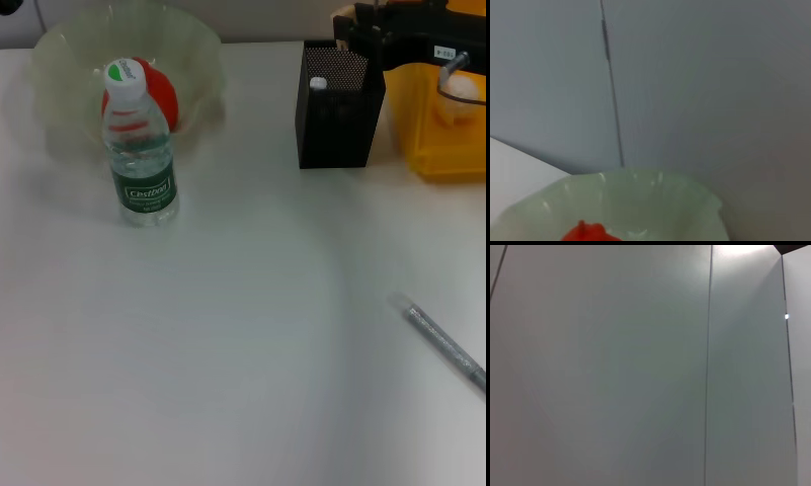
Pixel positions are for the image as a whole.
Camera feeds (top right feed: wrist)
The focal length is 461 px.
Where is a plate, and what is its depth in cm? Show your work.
Location: (670, 194)
Opposite edges: (504, 211), (719, 211)
Size in pixels = 719 − 504 = 215 px
Physical size ≈ 20.0 cm
Distance from the camera = focal length × physical size / size in pixels = 461 × 20.0 / 215 = 42.9 cm
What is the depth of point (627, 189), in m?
0.490
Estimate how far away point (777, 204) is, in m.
0.427
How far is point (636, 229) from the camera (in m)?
0.476
